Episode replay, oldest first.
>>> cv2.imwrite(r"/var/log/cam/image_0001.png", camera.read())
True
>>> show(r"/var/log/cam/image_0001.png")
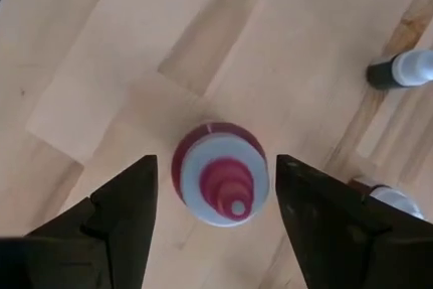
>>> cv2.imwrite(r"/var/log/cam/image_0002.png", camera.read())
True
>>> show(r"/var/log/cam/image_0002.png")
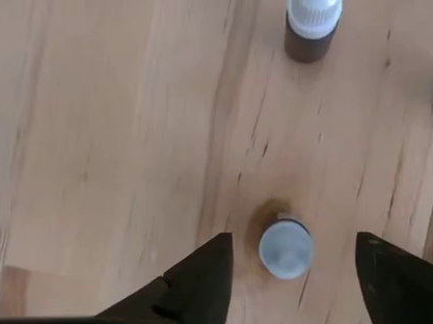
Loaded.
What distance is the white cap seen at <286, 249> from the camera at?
11.1 cm

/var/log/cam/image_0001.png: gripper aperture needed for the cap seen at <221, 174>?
1.5 cm

